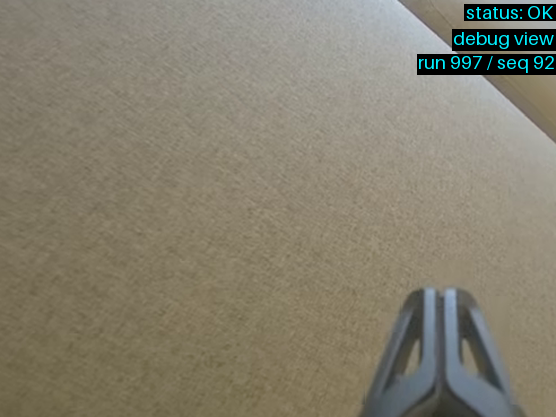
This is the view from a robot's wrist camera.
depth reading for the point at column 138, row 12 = 26.9 cm.
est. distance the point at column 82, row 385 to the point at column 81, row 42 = 13.2 cm.
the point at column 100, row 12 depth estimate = 25.7 cm.
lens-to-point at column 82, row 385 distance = 17.4 cm.
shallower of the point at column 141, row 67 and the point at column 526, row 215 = The point at column 141, row 67.
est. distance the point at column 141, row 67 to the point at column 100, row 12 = 3.0 cm.
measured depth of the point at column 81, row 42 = 24.1 cm.
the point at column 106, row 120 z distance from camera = 22.4 cm.
